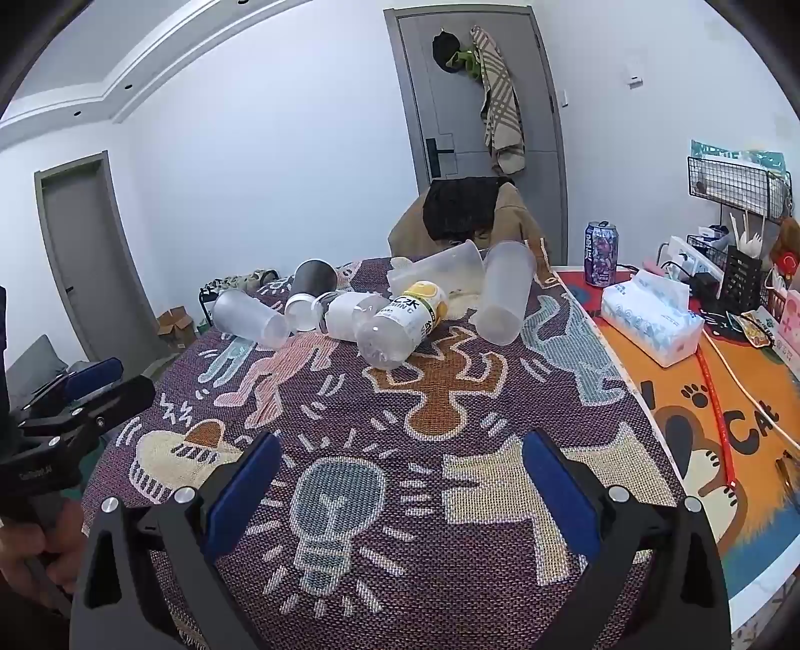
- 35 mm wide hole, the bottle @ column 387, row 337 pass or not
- No
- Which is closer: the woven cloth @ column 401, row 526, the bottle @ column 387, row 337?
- The woven cloth
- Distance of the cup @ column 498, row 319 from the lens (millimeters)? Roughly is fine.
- About 343 mm
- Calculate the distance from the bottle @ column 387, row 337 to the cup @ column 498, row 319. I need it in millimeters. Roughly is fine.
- About 130 mm
